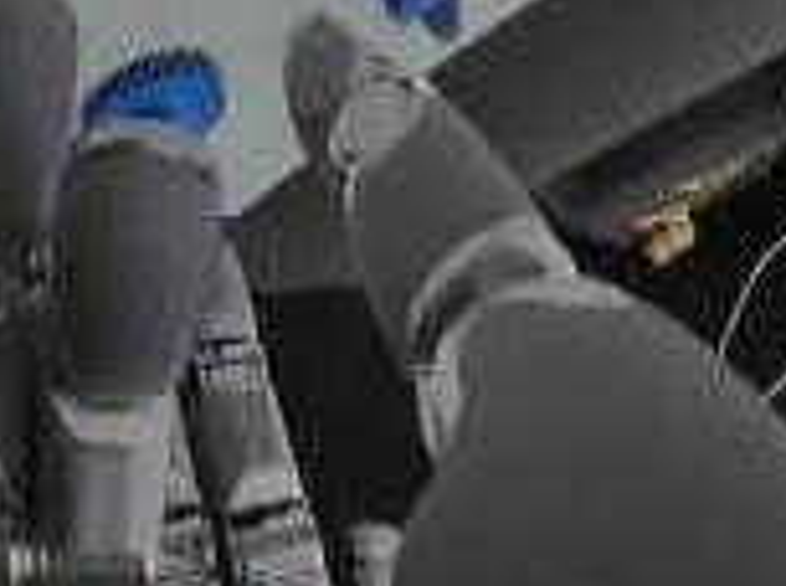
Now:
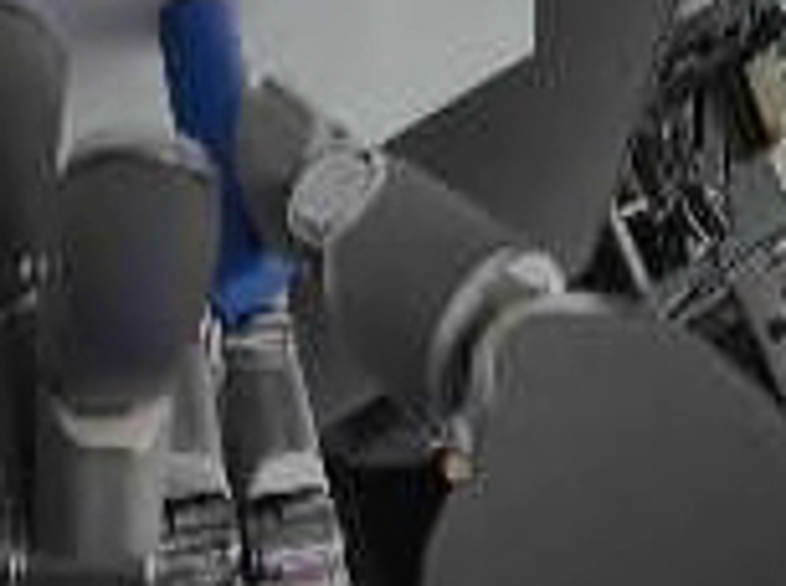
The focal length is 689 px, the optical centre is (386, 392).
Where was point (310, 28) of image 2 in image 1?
out of view
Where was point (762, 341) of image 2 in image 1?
out of view
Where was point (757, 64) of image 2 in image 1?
out of view
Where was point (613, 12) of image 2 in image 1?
out of view
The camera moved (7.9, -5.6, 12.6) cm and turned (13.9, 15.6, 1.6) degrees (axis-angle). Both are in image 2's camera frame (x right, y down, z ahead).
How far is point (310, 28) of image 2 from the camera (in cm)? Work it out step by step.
Match in image 1: out of view, so can't triangulate
Estimated depth ≈ 16.0 cm
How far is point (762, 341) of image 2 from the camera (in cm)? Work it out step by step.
Match in image 1: out of view, so can't triangulate
Estimated depth ≈ 115.1 cm
